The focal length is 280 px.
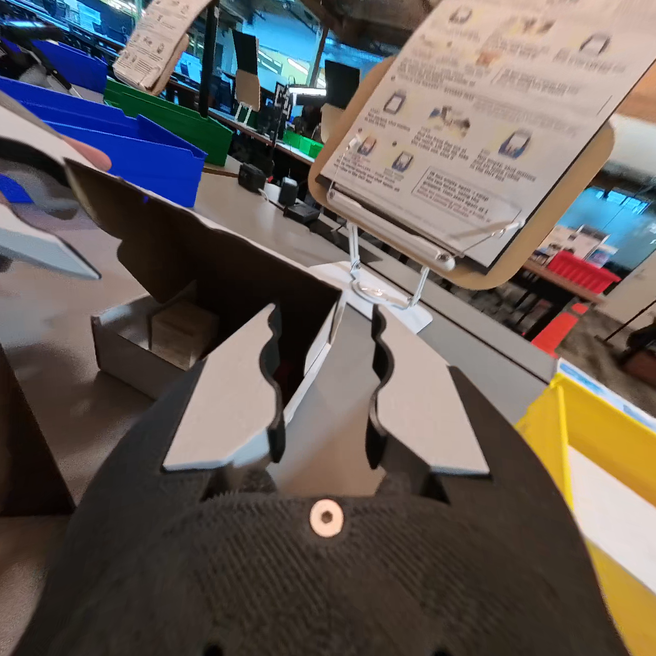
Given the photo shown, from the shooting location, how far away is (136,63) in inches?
38.17

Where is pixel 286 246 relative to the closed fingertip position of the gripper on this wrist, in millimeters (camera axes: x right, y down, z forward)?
(-86, -154, 416)

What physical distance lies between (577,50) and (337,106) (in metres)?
1.967

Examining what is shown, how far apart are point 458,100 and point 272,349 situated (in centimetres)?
44.6

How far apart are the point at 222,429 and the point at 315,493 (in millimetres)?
169

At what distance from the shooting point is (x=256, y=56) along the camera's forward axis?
84.26 inches

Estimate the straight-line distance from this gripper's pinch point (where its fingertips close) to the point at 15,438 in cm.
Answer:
22.5

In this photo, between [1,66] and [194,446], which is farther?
[1,66]

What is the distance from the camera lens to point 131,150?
0.405 m

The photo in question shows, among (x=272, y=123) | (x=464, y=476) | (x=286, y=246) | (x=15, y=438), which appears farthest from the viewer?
(x=272, y=123)

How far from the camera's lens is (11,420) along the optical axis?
0.605 feet

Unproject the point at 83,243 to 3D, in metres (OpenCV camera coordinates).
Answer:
(-0.301, -0.105, 0.339)

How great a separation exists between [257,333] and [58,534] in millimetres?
249

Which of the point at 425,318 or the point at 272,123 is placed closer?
the point at 425,318

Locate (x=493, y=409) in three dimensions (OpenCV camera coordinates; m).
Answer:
(0.046, 0.023, 0.076)

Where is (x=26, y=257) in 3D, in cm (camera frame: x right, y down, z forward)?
(-16.3, -3.8, 14.9)

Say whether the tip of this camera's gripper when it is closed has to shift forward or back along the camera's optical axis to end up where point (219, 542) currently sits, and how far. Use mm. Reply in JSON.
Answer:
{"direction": "back", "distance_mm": 106}

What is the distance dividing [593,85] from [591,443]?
39.9 centimetres

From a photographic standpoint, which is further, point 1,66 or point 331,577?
point 1,66

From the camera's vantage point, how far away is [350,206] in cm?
39.2

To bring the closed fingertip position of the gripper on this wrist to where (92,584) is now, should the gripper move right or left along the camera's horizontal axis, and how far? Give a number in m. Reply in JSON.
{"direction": "left", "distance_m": 0.039}

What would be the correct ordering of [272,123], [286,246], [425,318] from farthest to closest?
[272,123] → [286,246] → [425,318]

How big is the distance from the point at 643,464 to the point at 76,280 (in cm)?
59.0

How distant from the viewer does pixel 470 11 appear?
0.384 meters

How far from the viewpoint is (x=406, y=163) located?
0.378m

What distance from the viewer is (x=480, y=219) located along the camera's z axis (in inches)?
13.35

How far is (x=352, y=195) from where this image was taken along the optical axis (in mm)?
405
